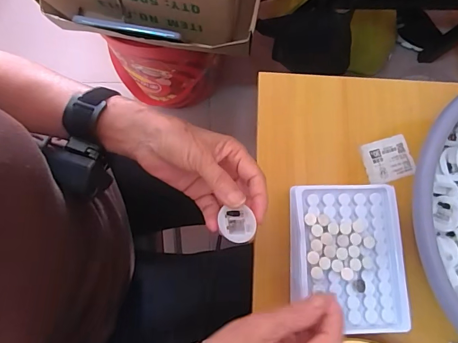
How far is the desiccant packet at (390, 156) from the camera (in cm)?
44.1
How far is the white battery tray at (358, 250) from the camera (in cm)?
34.6
